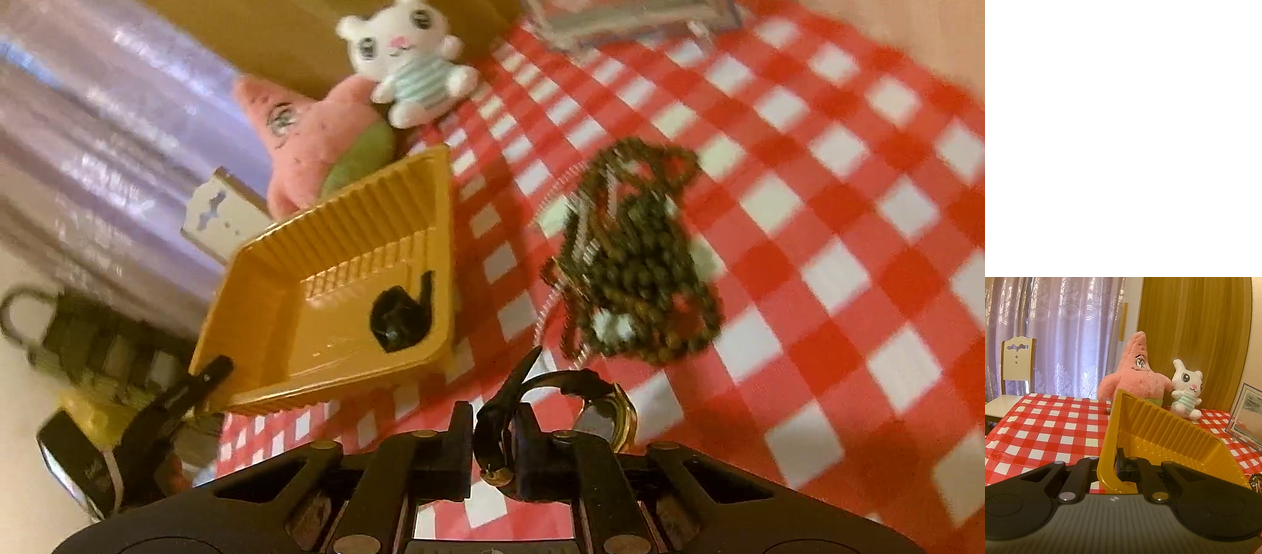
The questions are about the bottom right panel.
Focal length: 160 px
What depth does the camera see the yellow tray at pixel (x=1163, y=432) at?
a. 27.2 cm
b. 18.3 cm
a
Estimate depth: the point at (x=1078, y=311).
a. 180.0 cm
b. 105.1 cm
b
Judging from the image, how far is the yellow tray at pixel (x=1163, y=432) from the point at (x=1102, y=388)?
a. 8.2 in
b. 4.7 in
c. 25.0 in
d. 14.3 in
a
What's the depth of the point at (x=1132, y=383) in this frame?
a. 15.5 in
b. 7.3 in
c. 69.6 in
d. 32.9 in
a
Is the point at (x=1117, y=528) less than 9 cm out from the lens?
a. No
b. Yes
b
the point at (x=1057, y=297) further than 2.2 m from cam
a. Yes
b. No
b
